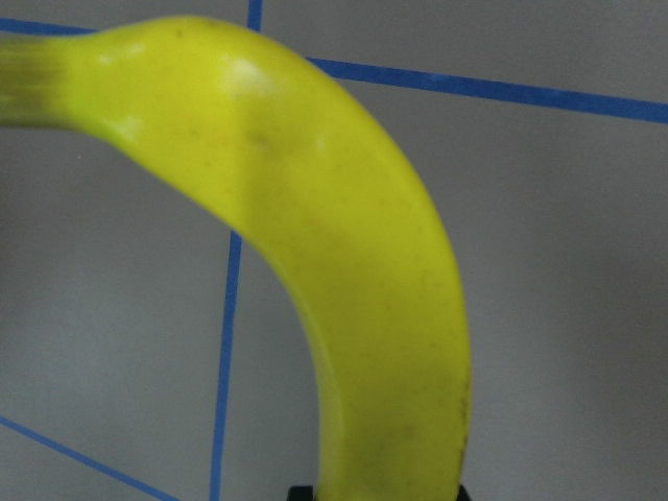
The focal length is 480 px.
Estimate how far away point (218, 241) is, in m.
0.370
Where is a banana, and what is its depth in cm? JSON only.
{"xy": [231, 117], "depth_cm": 8.3}
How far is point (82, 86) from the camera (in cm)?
8.7
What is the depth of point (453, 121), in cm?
29.1
